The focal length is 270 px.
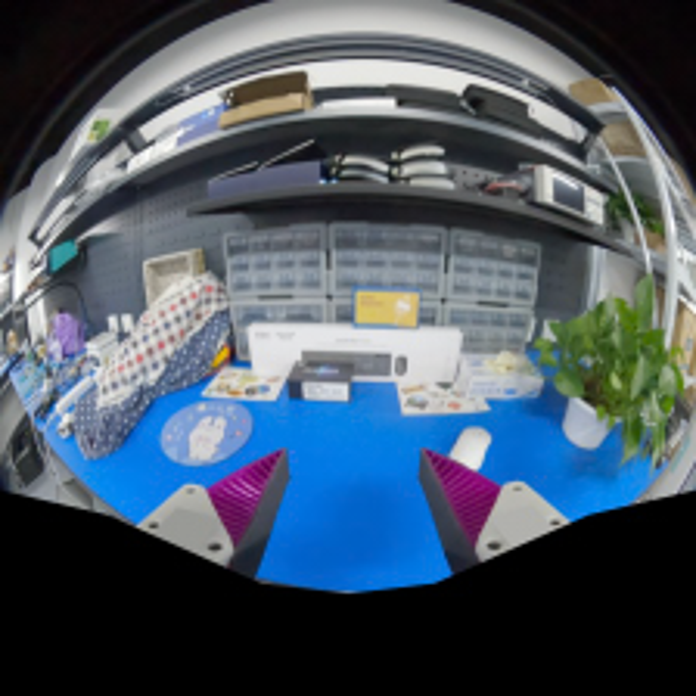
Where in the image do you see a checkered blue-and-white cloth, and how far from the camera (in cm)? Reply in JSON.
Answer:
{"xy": [147, 343], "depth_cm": 54.7}

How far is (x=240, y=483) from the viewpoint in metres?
0.108

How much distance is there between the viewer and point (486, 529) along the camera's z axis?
6.8 centimetres

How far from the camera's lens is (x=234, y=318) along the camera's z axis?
0.716 m

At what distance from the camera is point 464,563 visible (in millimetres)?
62

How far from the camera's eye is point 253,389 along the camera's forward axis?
0.643 metres

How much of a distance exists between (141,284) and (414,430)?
3.776ft

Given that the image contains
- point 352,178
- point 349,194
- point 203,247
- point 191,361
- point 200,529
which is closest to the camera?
point 200,529

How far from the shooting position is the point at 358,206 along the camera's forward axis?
28.36 inches

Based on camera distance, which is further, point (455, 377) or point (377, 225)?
point (455, 377)

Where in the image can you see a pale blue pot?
(579, 417)

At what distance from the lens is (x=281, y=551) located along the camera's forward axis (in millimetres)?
272

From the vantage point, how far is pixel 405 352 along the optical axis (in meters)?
0.639

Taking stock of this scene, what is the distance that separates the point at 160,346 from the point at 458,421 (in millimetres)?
730

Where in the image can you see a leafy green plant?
[613,358]

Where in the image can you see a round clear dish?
(206, 430)

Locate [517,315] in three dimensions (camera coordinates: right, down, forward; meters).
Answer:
(0.465, -0.088, 0.643)

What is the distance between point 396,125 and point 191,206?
543 mm

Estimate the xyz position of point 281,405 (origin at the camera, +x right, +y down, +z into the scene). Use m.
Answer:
(-0.150, 0.130, 0.585)

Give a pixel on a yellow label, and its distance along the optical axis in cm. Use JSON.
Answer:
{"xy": [386, 309], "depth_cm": 60.3}

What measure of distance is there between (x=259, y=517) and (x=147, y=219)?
1.170 metres
